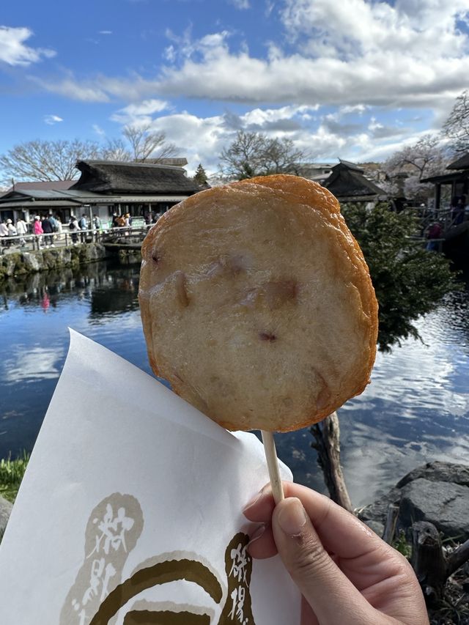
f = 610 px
What would you say the width of the golden brown fried snack located at 258,305 is?
1. 4.6cm 2. 41.7cm 3. 20.0cm 4. 9.6cm
4. 9.6cm
What would you say the width of the wooden skewer stick located at 272,465 is? In cm, please.
0.5cm
